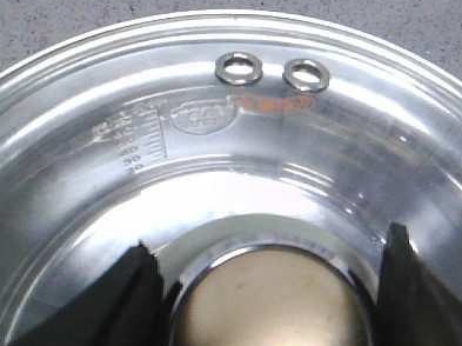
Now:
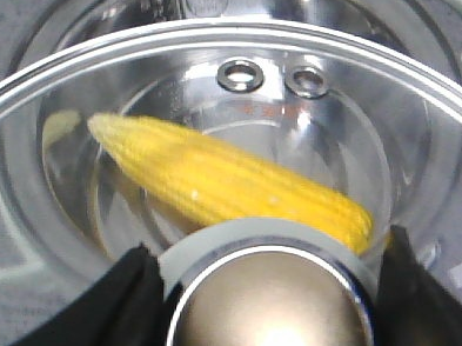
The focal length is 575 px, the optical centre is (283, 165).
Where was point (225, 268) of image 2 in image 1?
moved
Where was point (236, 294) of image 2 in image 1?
moved
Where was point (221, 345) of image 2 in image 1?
moved
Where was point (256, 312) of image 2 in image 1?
moved
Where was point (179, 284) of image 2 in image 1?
moved
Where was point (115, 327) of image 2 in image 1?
on the gripper
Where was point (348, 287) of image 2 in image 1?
moved
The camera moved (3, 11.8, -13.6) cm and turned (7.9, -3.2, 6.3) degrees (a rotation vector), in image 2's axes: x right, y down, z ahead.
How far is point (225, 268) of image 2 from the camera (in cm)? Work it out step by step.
Match in image 1: it moved, so can't triangulate
Depth ≈ 11.6 cm
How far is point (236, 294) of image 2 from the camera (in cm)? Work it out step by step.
Match in image 1: it moved, so can't triangulate
Depth ≈ 11.3 cm
